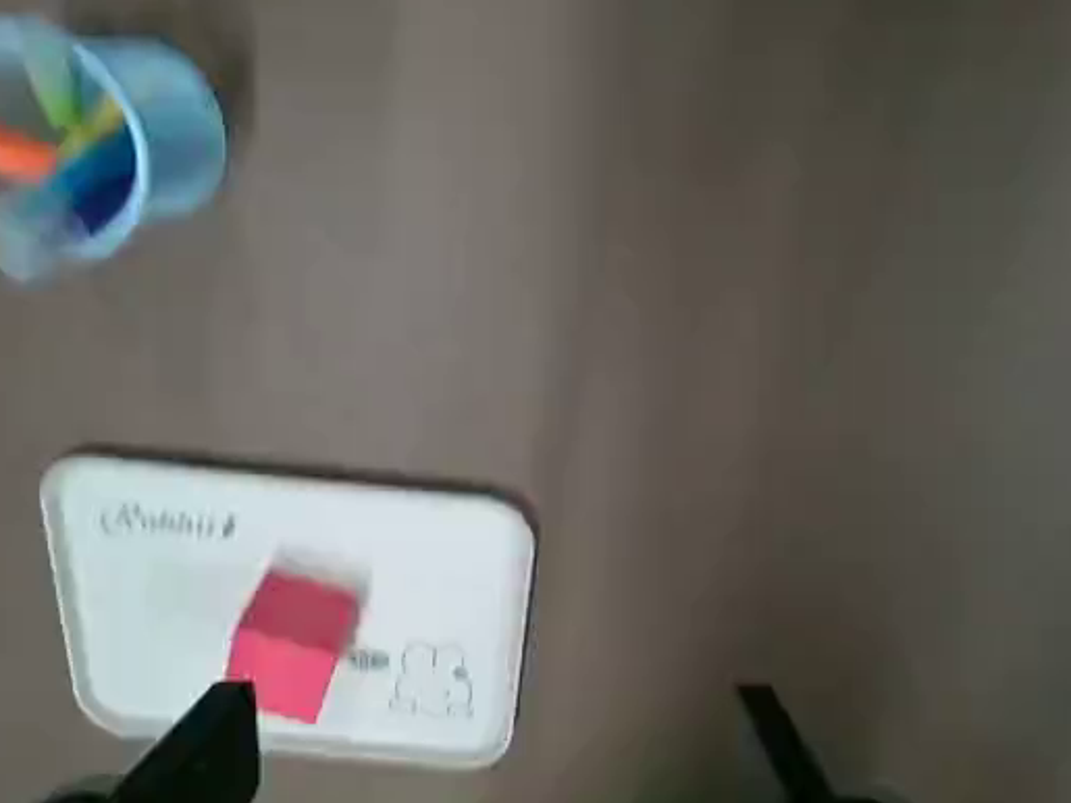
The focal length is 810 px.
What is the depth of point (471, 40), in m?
0.40
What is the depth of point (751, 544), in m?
0.51
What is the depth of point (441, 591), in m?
0.53
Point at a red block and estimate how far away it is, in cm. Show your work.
Location: (296, 627)
Endpoints: (242, 620), (337, 662)
Span in pixels = √((337 − 242)² + (662 − 620)²) = 104 px
Actual span ≈ 6.1 cm
Distance = focal length × actual span / span in pixels = 810 × 6.1 / 104 = 47.5 cm
